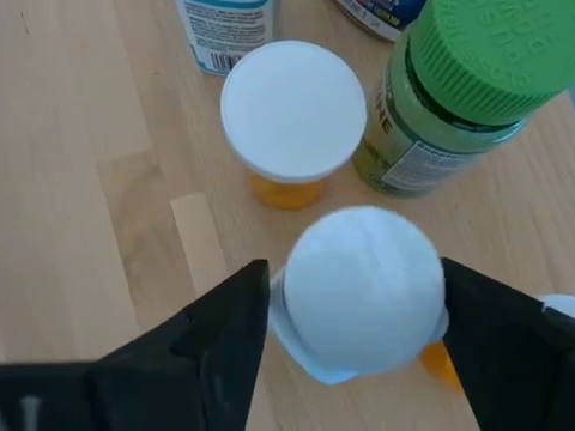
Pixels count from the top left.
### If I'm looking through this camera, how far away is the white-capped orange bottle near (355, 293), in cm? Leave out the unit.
8.5

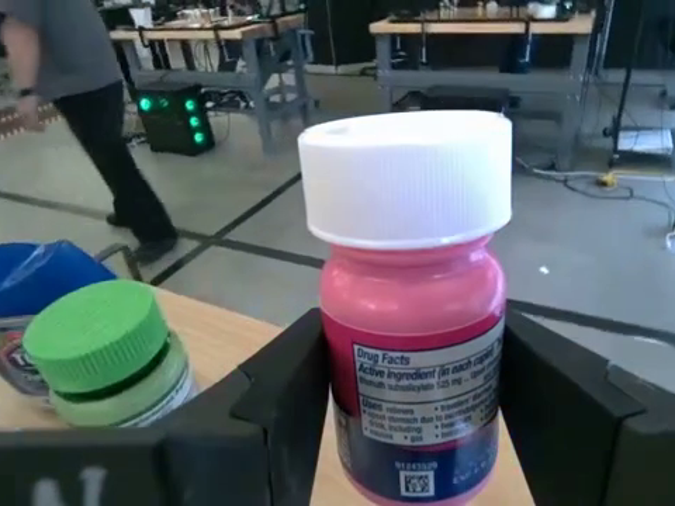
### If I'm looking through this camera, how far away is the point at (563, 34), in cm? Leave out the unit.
237.0

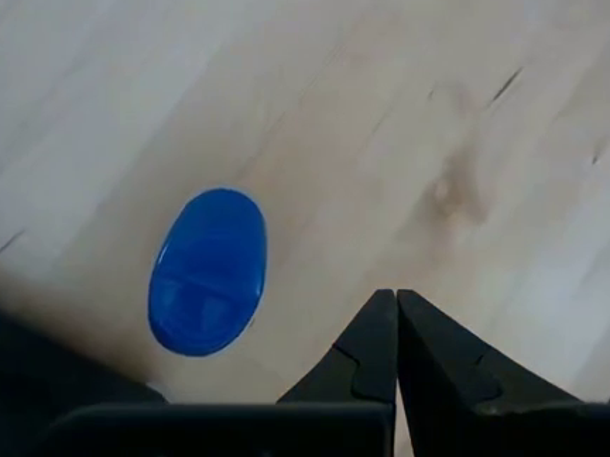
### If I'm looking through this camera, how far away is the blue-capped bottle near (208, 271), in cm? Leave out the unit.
19.2

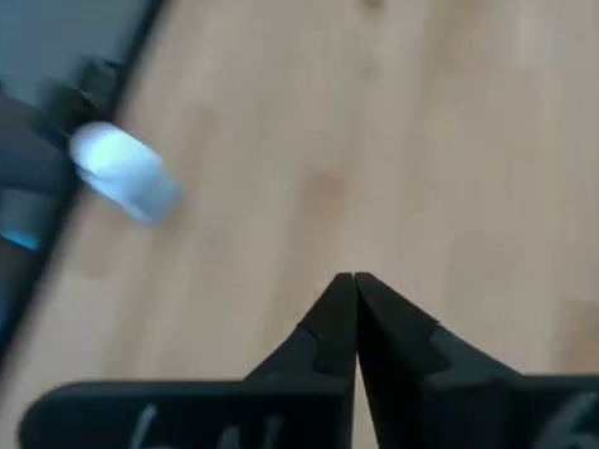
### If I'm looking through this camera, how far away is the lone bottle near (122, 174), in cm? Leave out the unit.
30.4

